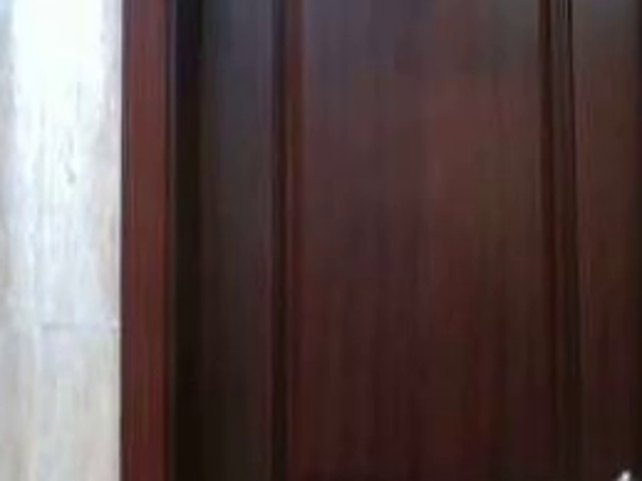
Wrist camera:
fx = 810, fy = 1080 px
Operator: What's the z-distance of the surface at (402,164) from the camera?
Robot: approximately 117.3cm
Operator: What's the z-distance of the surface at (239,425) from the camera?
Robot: approximately 116.3cm
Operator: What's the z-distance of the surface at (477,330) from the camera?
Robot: approximately 113.8cm
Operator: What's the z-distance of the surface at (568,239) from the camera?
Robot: approximately 112.9cm
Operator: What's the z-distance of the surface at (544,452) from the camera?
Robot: approximately 111.0cm
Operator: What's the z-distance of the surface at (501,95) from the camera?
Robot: approximately 116.4cm
